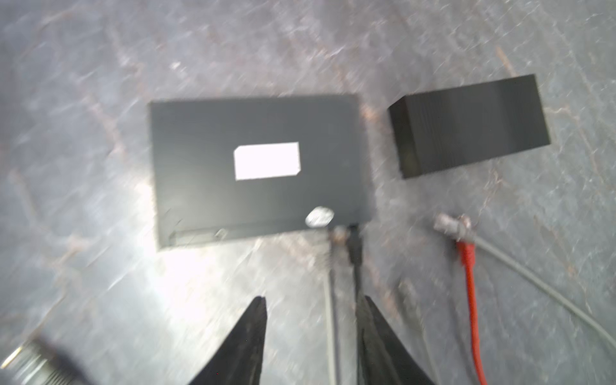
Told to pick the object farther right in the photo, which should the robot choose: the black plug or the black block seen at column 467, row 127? the black block
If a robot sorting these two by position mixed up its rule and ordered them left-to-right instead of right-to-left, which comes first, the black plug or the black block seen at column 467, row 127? the black plug
